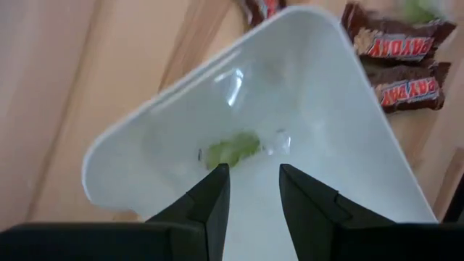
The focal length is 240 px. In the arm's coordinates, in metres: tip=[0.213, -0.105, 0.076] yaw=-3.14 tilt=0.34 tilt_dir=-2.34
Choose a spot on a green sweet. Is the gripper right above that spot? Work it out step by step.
Green sweet: at (232, 148)
Where the gripper would land: (224, 146)
Error right in the picture ~ 0.007 m
Error up in the picture ~ -0.002 m
Picture right, in the arm's axes = (cos(yaw), sin(yaw)) = (cos(-3.14), sin(-3.14)) = (-1.000, -0.002)
Picture up, in the arm's axes = (-sin(yaw), cos(yaw)) = (0.002, -1.000)
Move = error right * picture right + error up * picture up = 0.007 * (-1.000, -0.002) + (-0.002) * (0.002, -1.000) = (-0.007, 0.002) m
New position = tip + move = (0.213, -0.105) + (-0.007, 0.002) = (0.206, -0.103) m
Distance to move = sqrt((-0.007)**2 + 0.002**2) = 0.007 m
Lined up (within 0.02 m)? 0.007 < 0.02, so yes
